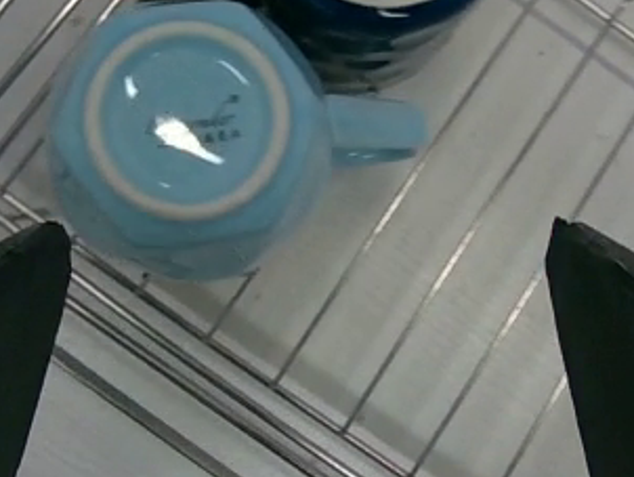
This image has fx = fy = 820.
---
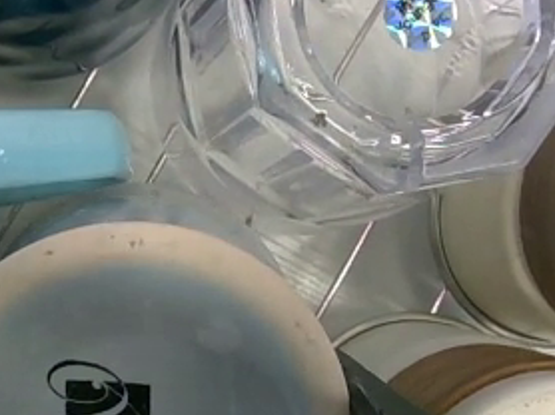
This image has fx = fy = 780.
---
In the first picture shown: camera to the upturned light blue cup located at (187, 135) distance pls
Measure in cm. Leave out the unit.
19
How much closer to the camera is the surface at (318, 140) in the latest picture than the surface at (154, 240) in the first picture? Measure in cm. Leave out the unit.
5
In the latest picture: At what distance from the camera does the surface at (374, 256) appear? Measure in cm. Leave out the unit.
26
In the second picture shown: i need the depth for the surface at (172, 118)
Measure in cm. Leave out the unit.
25
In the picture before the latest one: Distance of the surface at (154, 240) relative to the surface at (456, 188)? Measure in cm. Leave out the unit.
17
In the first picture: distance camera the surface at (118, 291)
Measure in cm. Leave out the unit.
32
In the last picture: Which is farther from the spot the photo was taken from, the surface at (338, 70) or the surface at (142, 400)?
surface at (338, 70)
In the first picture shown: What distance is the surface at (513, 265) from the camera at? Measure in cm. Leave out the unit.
34
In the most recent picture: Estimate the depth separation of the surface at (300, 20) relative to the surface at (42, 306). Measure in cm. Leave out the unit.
3
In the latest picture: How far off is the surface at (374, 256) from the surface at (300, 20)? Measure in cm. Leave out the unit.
13
